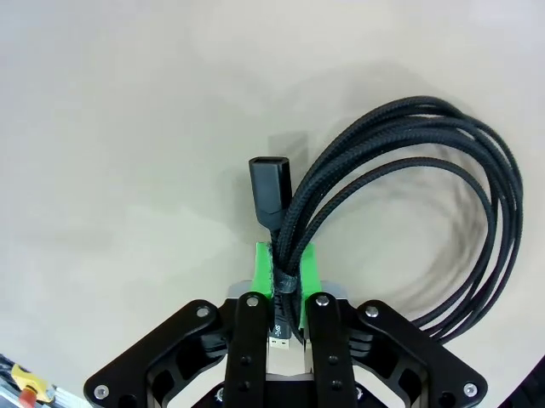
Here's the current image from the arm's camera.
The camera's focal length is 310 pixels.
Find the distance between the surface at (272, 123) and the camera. I'd say 5.7 in.
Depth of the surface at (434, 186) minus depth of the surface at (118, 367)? 3.1 in behind.
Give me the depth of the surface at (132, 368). Looks like 3.0 in.
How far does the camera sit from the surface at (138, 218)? I'd say 6.5 in.
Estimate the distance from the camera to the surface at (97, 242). That's 6.8 in.
